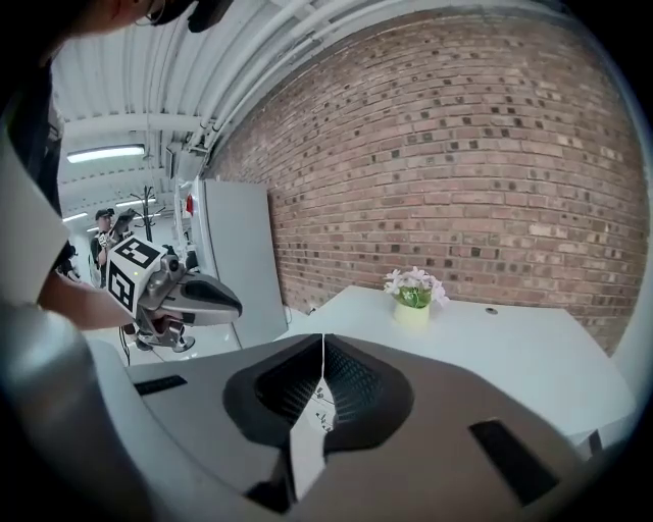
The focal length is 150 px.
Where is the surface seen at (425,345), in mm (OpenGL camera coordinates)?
(313, -267, -397)

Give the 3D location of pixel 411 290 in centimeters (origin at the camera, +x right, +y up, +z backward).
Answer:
(29.3, -10.3, -48.1)

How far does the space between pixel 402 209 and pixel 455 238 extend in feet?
0.927

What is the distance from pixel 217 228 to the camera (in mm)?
920

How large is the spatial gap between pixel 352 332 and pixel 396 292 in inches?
8.26

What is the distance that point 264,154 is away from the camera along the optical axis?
1.226 metres

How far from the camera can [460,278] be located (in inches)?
23.13

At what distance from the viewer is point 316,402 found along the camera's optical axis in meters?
0.449

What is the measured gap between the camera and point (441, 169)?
0.535 metres

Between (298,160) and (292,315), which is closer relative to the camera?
(298,160)

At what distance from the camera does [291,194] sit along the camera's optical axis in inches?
44.50

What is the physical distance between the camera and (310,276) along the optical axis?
1196 millimetres

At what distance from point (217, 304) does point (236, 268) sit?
1018 mm

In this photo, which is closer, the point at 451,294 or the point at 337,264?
the point at 451,294

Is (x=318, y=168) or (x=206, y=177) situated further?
(x=206, y=177)

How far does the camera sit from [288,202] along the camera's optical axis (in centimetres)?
116.9

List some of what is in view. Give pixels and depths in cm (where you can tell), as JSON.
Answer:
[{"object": "tall grey cabinet", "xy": [241, 254], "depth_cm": 108.0}, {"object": "desk", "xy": [509, 352]}, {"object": "brick wall", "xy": [459, 153]}]

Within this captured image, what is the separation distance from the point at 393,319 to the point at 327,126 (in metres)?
1.141
